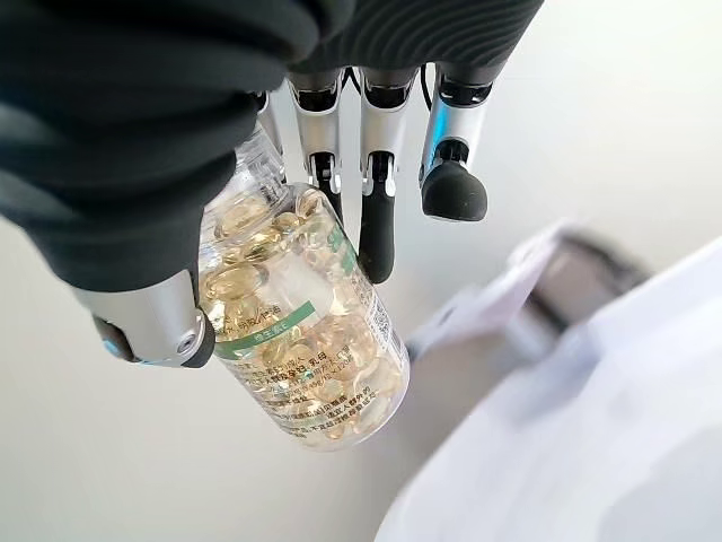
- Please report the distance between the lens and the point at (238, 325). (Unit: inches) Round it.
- I'd estimate 4 in.
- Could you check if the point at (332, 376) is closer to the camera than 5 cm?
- no
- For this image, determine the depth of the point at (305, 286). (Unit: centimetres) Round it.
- Maybe 10 cm.
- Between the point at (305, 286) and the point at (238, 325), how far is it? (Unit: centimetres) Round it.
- Approximately 2 cm.
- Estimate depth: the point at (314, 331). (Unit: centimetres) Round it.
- Looks like 11 cm.
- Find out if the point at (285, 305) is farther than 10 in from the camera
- no
